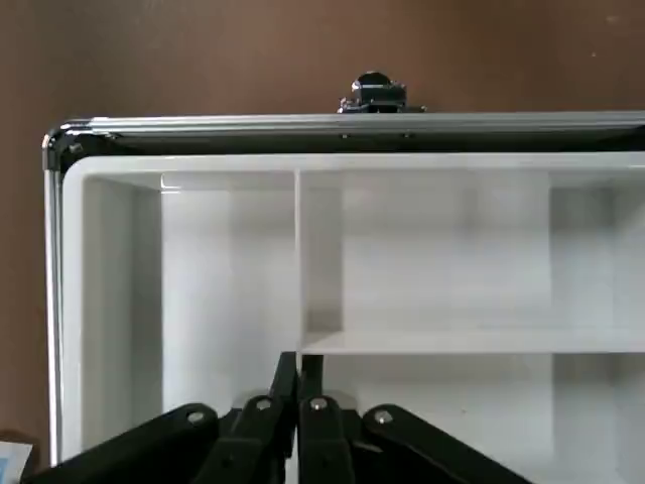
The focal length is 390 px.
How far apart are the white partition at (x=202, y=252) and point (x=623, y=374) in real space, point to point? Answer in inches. roughly 7.5 in
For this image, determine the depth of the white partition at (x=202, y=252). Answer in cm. 17.2 cm from the camera.
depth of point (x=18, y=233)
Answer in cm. 26.1 cm from the camera.
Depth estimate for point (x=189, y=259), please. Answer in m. 0.172 m.
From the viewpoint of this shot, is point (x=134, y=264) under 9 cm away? no
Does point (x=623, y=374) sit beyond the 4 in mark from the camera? yes
